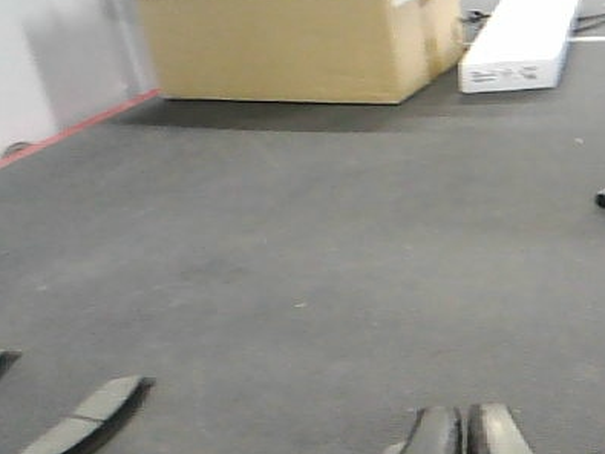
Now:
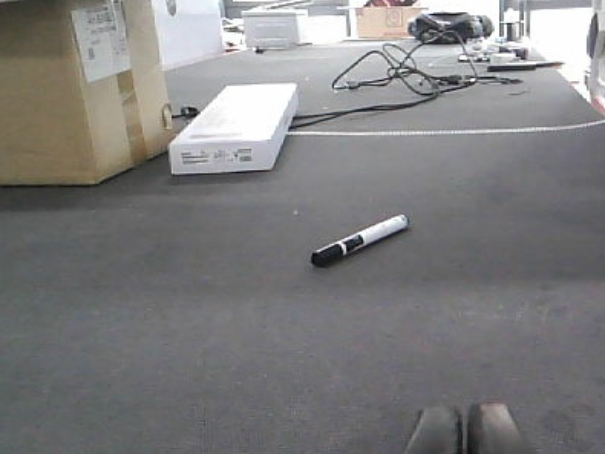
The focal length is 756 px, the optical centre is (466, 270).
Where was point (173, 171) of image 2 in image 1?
[464, 89]
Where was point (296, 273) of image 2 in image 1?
[581, 215]
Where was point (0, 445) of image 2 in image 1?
[346, 373]
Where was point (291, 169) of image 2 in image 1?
[574, 85]
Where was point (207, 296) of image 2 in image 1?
[500, 236]
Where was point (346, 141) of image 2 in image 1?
out of view
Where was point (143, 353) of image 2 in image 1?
[449, 293]
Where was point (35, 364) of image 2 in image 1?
[365, 295]
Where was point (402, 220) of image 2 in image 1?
out of view
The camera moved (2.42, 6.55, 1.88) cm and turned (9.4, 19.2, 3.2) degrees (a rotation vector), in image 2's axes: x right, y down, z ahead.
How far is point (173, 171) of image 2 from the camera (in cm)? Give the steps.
Same point in image 1: (464, 89)
Lens distortion: small
With the camera's turn undone = (464, 89) rotated by (-9.4, -19.2, -3.2) degrees = (196, 218)
Disparity in y = 218 - 171 = 47 px
Pixels from centre = 218 - 270 = -52 px
Depth = (focal length · move down - pixels from centre · move ahead) / disparity = (756 · 6.55 - (-52) · 1.88) / 47 = (4951.8 - (-97.76)) / 47 = 5049.56 / 47 = 107.4 cm
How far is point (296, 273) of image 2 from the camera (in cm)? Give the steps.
Same point in image 1: (581, 215)
Lens distortion: small
With the camera's turn undone = (581, 215) rotated by (-9.4, -19.2, -3.2) degrees = (325, 341)
Disparity in y = 341 - 273 = 68 px
Pixels from centre = 341 - 270 = 71 px
Depth = (focal length · move down - pixels from centre · move ahead) / disparity = (756 · 6.55 - 71 · 1.88) / 68 = (4951.8 - 133.48) / 68 = 4818.32 / 68 = 70.9 cm
